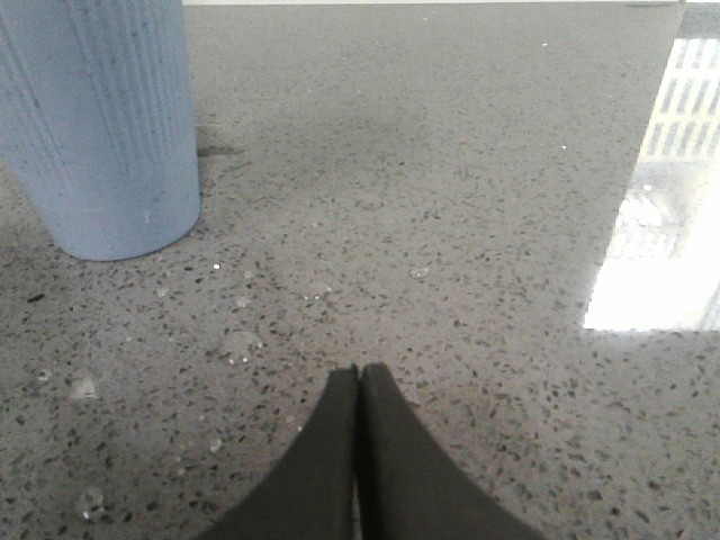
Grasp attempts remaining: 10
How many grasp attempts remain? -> There are 10 grasp attempts remaining.
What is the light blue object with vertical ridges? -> It is a tapered, cup-like container.
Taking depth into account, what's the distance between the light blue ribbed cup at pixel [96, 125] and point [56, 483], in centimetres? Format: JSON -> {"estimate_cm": 10.0}
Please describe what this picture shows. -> The picture shows a speckled grey surface with a light blue ribbed container at the upper left, a bright reflection on the right, and dark gripper fingers at the bottom.
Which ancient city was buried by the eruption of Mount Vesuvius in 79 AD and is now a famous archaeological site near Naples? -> The city was Pompeii.
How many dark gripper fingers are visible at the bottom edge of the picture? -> Two dark gripper fingers are visible.
